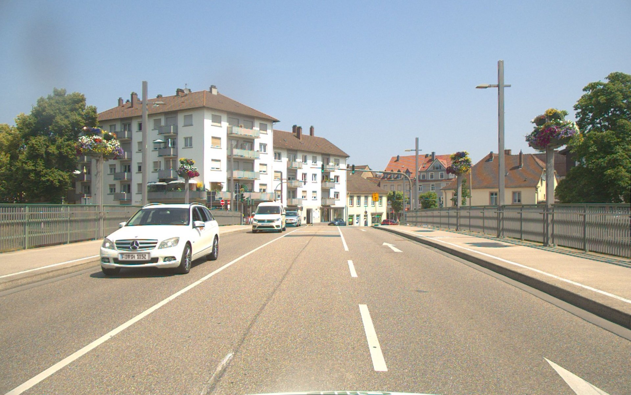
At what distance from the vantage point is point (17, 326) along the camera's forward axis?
6560mm

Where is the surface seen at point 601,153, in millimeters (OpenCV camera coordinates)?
(22547, -3082, 42625)

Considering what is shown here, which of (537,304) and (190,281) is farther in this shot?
(190,281)

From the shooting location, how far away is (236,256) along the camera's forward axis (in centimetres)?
1482

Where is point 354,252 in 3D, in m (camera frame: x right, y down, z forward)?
(1.05, 1.70, 16.34)

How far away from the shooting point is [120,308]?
7.59m

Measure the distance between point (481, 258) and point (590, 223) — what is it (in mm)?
3517

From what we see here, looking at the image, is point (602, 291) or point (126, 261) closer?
point (602, 291)

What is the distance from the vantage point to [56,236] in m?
17.3

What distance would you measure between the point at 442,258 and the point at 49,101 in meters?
75.0

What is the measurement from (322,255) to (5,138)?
74.2 m

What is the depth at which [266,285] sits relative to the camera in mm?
9408

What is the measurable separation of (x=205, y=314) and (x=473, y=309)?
3693 millimetres

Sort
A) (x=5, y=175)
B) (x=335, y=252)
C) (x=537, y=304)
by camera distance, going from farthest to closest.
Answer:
1. (x=5, y=175)
2. (x=335, y=252)
3. (x=537, y=304)

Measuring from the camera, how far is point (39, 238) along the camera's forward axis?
53.5ft

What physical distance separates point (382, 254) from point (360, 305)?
319 inches

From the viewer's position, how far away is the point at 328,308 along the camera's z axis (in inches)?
292

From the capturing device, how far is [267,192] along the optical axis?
79006mm

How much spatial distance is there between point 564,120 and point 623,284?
881 cm

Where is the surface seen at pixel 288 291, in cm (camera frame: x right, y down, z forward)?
(-54, 154, 890)

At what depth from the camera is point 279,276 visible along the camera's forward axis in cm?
1043

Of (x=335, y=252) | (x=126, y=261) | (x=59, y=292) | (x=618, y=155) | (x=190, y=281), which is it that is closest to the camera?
(x=59, y=292)

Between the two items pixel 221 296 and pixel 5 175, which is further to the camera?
pixel 5 175
